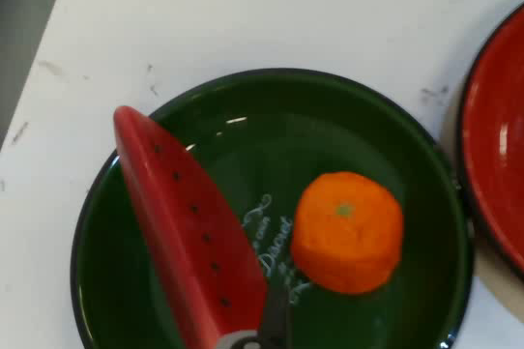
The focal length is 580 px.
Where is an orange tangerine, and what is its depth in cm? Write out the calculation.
Location: (347, 231)
Opposite edges: (339, 291), (357, 174)
Apparent size = sqrt((357 - 339)^2 + (291 - 174)^2) = 118 px
Actual size: about 6.4 cm
Distance = focal length * actual size / apparent size = 580 * 6.4 / 118 = 31.5 cm
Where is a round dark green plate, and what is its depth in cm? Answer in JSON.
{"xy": [406, 295], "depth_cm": 32.3}
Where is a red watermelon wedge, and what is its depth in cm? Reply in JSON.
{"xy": [189, 233], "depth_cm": 26.9}
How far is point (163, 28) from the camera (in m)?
0.418
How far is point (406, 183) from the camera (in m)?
0.342
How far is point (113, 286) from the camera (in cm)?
34.3
